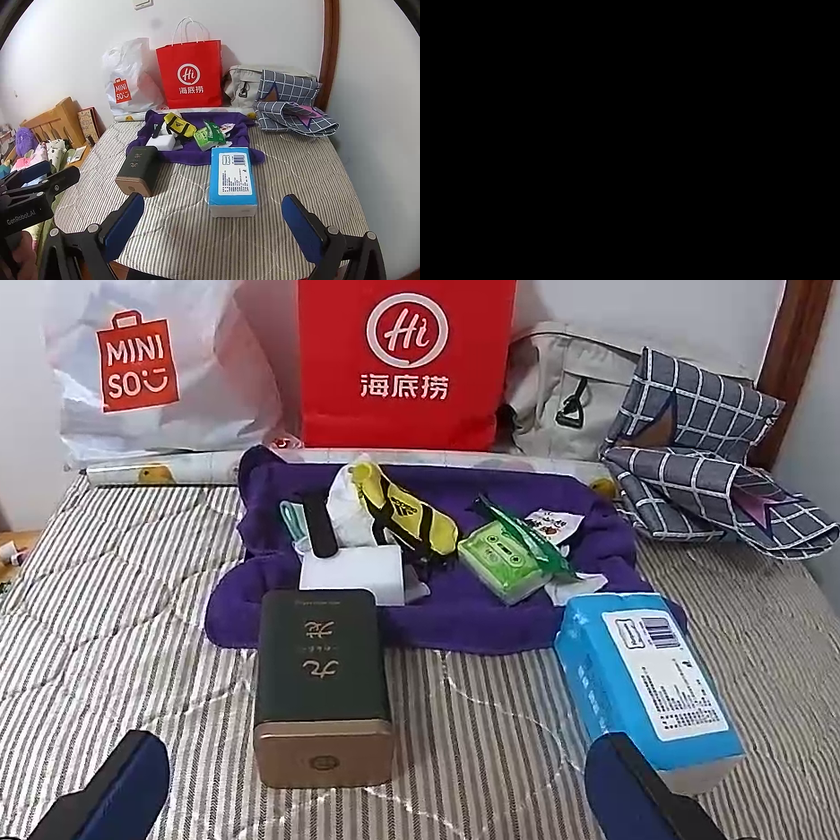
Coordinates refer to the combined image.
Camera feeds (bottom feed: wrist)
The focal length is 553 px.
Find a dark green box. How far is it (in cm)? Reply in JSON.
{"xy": [323, 684], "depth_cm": 32.1}
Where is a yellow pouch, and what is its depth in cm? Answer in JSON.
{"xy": [399, 514], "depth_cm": 47.9}
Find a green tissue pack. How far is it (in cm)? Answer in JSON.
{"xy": [508, 563], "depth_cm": 45.3}
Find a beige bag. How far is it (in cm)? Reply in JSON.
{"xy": [552, 384], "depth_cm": 60.0}
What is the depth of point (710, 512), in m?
0.473
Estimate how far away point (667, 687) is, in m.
0.334
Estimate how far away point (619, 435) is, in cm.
58.9
